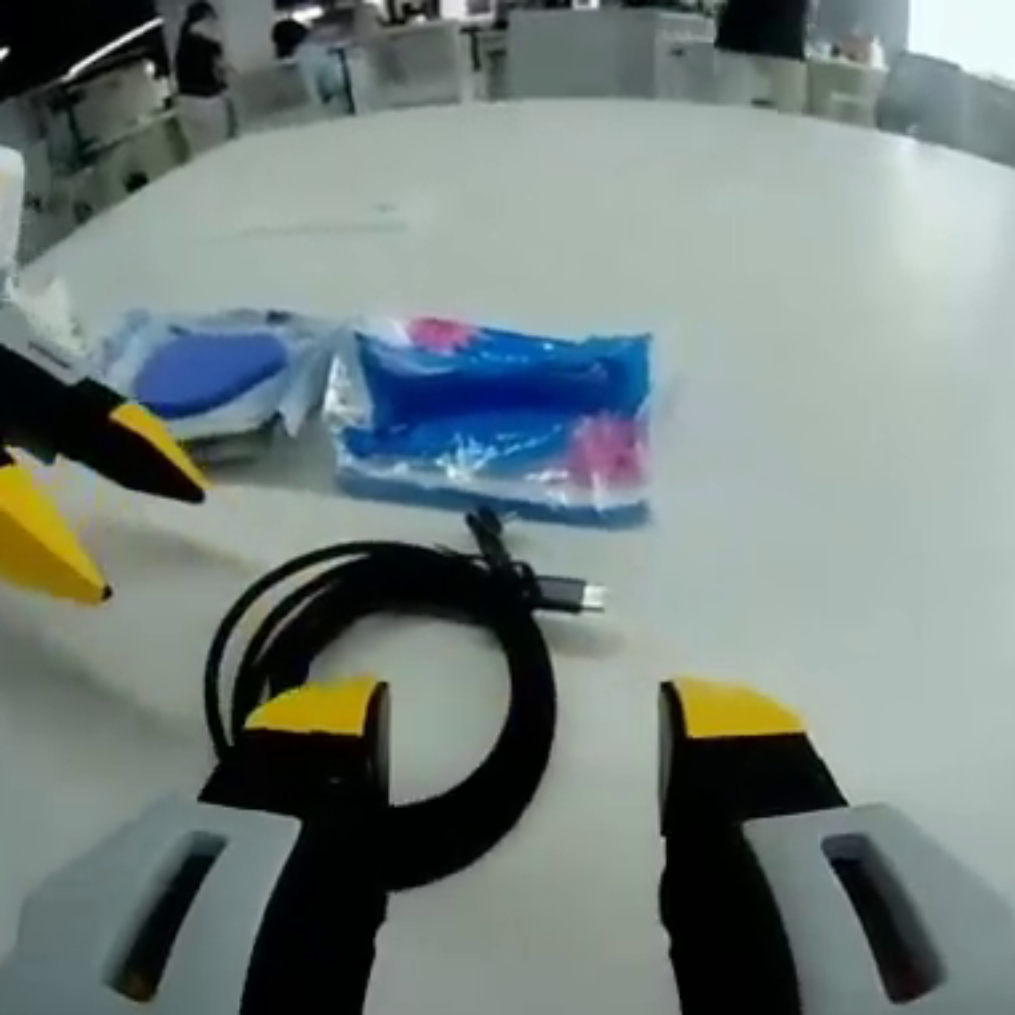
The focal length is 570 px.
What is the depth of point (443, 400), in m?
0.235
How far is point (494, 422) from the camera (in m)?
0.229
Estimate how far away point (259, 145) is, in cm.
90.0
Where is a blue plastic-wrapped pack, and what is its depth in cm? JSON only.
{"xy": [446, 414], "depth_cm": 23.7}
